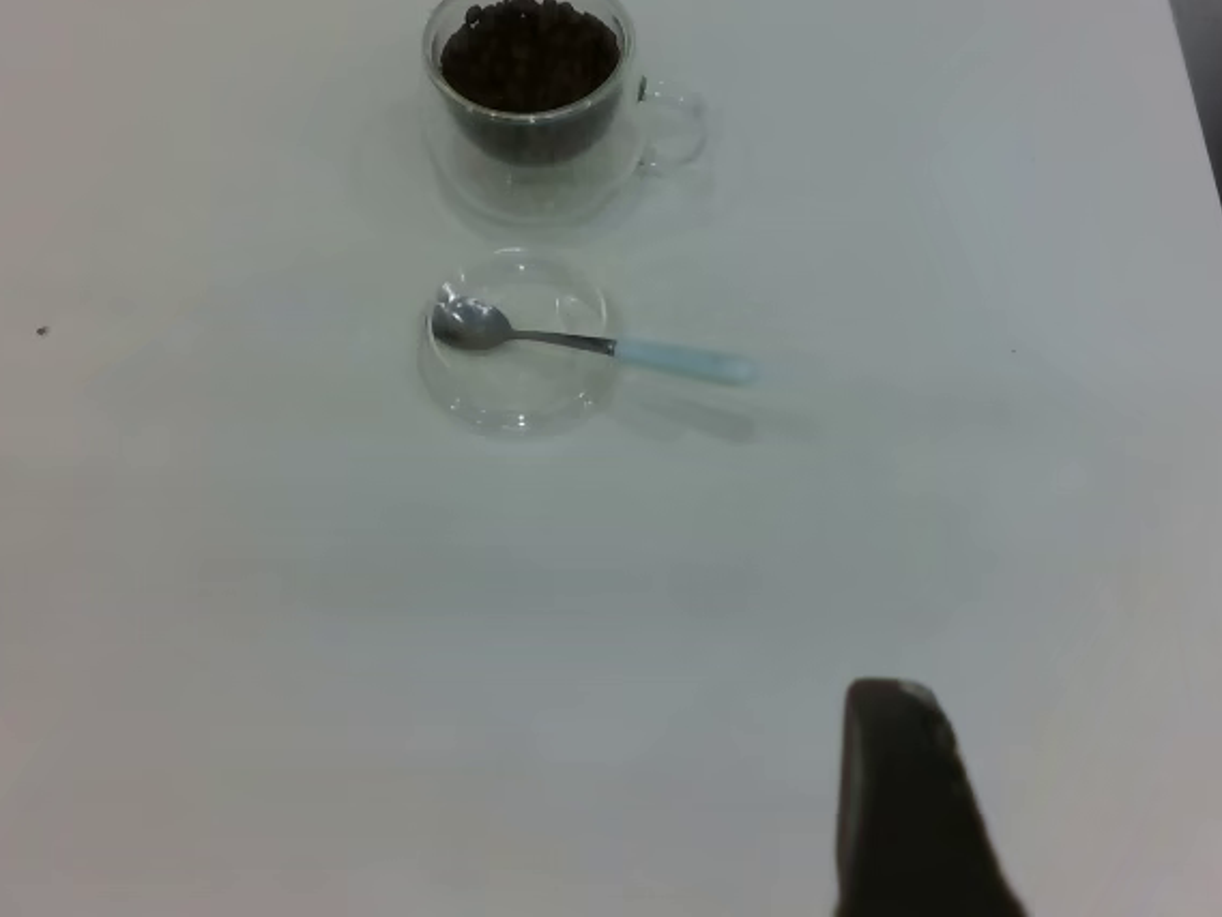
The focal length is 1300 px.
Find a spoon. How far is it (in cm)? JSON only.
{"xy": [467, 325], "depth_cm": 54.9}
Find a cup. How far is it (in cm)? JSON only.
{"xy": [525, 166], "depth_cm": 56.2}
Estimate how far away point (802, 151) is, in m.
0.60
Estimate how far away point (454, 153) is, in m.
0.60
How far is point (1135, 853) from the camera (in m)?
0.45
